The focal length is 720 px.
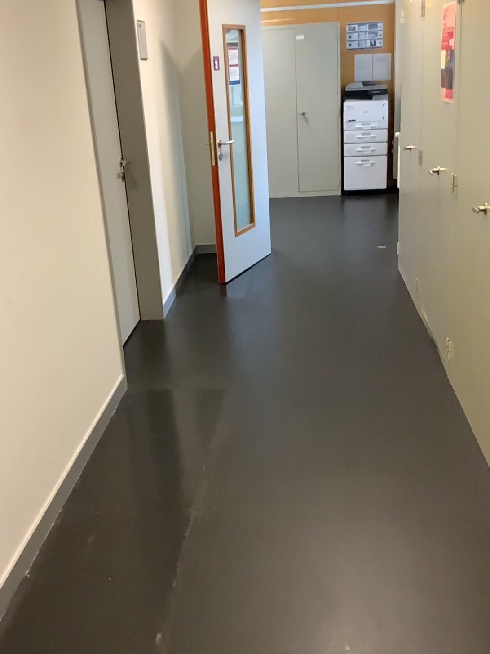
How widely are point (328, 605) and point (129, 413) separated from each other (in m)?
1.51

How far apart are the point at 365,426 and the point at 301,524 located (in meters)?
0.75

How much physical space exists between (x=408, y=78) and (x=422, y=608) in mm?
3224

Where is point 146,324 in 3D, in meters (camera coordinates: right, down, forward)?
(-0.62, -0.01, 4.49)

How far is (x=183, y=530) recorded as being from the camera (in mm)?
2518

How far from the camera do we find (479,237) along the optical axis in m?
2.72

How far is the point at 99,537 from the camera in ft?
8.19

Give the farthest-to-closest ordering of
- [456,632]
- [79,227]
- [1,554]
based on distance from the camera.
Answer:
[79,227]
[1,554]
[456,632]

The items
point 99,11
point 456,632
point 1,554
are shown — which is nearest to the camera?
point 456,632

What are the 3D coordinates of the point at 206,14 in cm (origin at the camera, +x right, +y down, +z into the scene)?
(-26, -211, 478)

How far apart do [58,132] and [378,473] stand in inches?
71.6

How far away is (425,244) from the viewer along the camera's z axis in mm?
4118

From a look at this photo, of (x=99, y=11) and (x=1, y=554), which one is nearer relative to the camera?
(x=1, y=554)

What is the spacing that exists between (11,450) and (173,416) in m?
1.10

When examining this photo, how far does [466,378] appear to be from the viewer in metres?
3.09

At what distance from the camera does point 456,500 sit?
2570 millimetres

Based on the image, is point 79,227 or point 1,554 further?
point 79,227

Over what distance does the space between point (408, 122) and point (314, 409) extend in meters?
2.08

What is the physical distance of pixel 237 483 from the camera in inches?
109

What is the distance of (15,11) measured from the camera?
235 cm

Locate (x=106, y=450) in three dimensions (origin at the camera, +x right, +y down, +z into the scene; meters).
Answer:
(-0.59, 0.52, 3.05)

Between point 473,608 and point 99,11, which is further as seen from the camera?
point 99,11

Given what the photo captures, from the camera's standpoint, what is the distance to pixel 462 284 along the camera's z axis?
3.07 meters
